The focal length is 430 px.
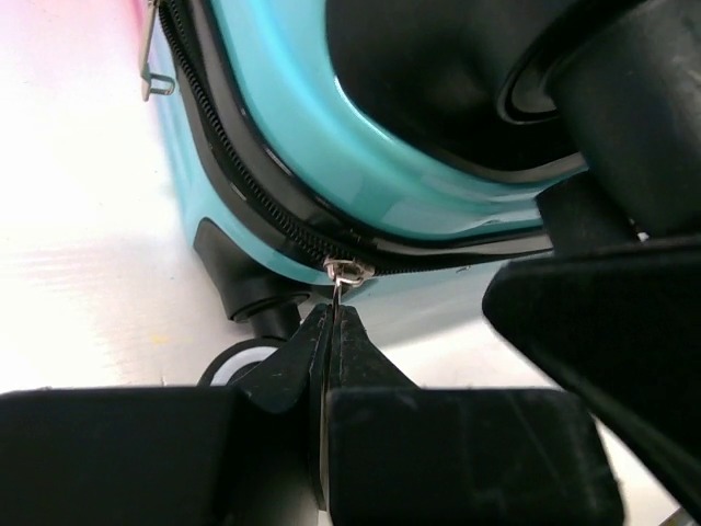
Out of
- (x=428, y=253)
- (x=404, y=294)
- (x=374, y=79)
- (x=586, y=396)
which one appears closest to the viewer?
(x=586, y=396)

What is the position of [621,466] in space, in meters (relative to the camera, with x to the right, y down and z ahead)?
(0.214, 0.158, 0.332)

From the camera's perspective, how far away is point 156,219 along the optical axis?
0.770 ft

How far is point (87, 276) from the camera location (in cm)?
20.8

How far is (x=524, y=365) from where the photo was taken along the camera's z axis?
1.057 feet

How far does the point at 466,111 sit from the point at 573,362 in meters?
0.055

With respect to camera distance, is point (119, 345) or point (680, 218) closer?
point (680, 218)

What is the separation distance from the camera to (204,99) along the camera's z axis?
4.87 inches

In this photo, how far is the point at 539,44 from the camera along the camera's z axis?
0.069 m

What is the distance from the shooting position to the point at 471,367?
0.975 feet

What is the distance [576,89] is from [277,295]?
0.141m

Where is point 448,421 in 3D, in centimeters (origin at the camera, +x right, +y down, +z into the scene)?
(0.8, 1.2, 3.3)

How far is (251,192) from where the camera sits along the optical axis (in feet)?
0.428

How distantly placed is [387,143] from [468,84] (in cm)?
2.1

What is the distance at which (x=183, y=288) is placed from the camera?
22.7 cm

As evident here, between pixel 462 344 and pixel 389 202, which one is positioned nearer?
pixel 389 202

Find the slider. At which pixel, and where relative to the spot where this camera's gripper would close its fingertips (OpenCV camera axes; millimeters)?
[348,269], offset (5, -15, -13)

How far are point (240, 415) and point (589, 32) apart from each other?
7.7cm

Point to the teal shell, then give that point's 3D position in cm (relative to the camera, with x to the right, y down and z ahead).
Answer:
[362,164], at (0.3, -2.4, 10.2)
